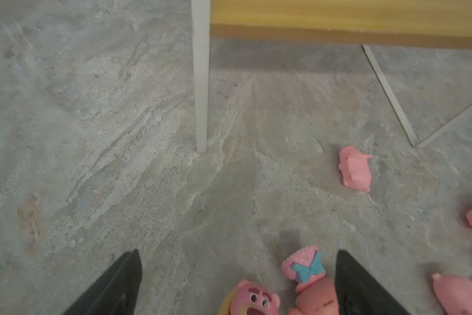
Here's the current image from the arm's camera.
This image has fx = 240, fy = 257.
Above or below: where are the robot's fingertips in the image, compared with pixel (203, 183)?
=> Below.
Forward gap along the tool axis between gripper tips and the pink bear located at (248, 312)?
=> 0.041 meters.
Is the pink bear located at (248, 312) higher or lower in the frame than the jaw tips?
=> Lower.
